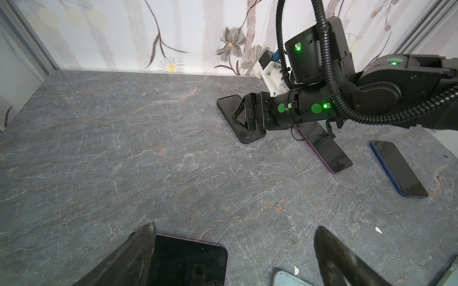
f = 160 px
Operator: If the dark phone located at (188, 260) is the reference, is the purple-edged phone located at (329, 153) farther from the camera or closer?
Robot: Farther
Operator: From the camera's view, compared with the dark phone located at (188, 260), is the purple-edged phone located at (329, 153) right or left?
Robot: Right
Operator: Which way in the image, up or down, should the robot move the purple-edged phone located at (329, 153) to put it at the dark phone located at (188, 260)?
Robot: Down
